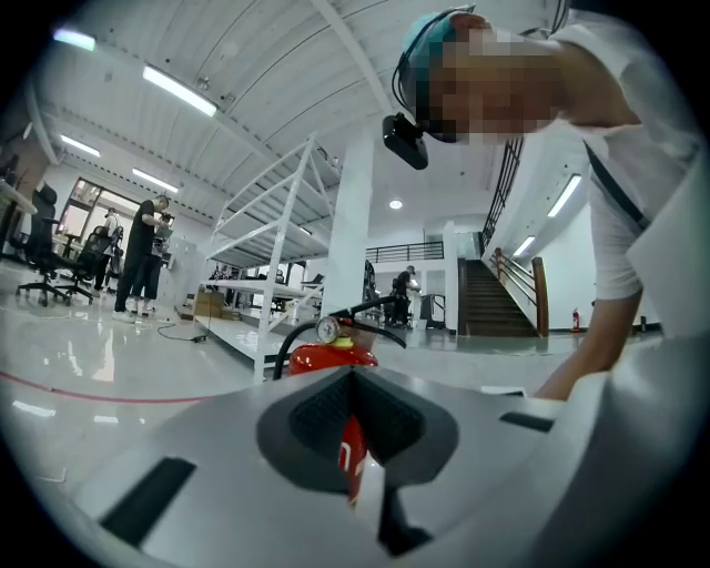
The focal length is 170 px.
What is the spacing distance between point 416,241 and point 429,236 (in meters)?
0.63

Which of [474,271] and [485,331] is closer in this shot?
[485,331]

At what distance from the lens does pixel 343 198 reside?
1.38 meters

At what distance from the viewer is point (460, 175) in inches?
184.67

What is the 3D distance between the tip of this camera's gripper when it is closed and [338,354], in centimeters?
9.5

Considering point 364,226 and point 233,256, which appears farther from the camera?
point 233,256

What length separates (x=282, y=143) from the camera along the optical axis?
6.761 feet

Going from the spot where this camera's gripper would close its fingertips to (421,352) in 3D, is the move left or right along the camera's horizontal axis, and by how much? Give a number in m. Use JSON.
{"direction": "right", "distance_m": 0.420}

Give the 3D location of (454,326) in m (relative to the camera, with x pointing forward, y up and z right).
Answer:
(2.436, -0.712, 1.655)

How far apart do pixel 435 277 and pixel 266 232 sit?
258.81 inches

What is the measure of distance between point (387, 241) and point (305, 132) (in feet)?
20.98

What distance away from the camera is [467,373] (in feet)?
2.62

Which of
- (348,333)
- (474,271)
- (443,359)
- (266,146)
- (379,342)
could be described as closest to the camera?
(348,333)

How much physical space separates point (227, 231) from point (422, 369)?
2757 millimetres

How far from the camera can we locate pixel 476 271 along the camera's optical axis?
4.64 metres

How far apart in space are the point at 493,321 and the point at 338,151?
3828 millimetres

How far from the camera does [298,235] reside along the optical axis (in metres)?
1.21

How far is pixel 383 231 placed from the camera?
803.7 cm

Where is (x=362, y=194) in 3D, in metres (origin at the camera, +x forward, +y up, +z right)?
(1.402, 0.799, 0.086)

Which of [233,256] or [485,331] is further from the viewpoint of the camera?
[485,331]

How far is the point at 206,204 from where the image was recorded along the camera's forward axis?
3494mm

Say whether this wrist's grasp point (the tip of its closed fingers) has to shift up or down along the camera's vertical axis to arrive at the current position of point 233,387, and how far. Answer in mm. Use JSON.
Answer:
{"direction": "down", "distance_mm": 493}

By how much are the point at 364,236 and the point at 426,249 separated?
252.35 inches

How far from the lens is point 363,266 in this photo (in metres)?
1.36

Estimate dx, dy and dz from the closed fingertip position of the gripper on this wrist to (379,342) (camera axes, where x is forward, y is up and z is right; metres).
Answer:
(1.056, -0.377, 0.190)

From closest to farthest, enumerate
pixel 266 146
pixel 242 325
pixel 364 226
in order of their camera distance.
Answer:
pixel 364 226 < pixel 242 325 < pixel 266 146

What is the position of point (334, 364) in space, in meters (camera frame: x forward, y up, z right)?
(0.182, -0.094, -0.021)
